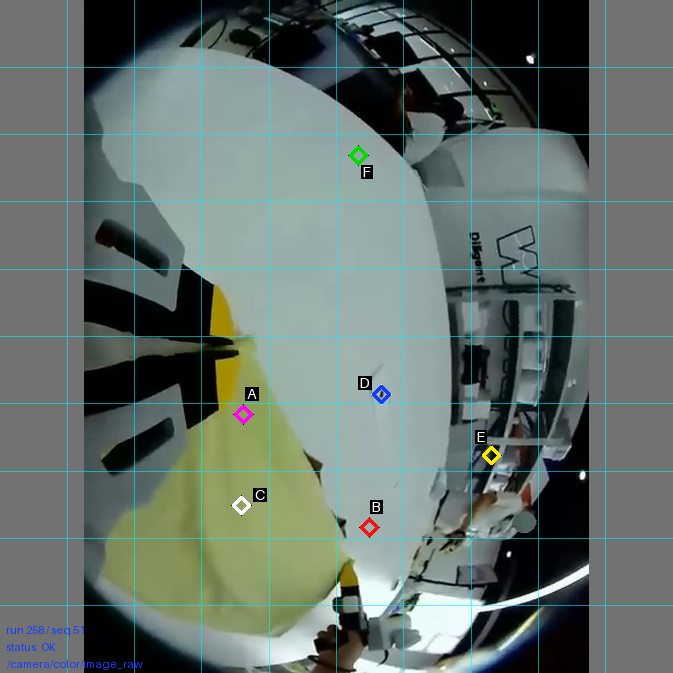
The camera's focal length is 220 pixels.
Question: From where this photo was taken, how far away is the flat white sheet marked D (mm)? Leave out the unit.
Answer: 284

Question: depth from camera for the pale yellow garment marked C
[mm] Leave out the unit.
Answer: 110

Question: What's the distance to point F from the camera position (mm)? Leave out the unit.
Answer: 261

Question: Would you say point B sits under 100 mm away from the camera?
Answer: No.

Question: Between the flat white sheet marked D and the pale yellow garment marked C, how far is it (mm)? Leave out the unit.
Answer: 217

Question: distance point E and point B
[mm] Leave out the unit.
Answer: 3264

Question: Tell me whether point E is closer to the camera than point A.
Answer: No.

